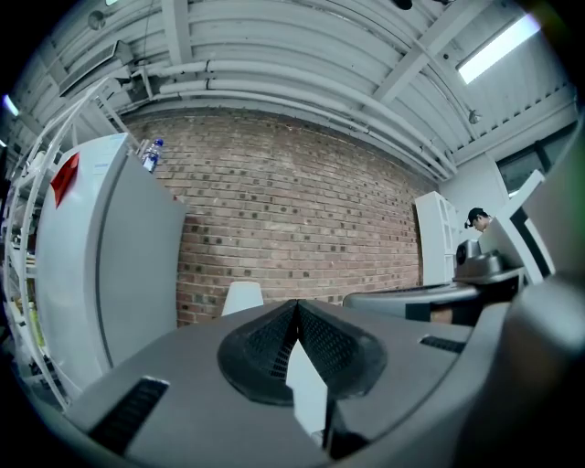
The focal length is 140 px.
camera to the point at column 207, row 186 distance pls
Somewhere near 31.4 inches.
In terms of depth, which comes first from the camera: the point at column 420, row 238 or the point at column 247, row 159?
The point at column 247, row 159, it seems.
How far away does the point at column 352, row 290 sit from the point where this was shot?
Its depth is about 36.1 inches.
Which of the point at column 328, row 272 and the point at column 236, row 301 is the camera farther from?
That would be the point at column 328, row 272.
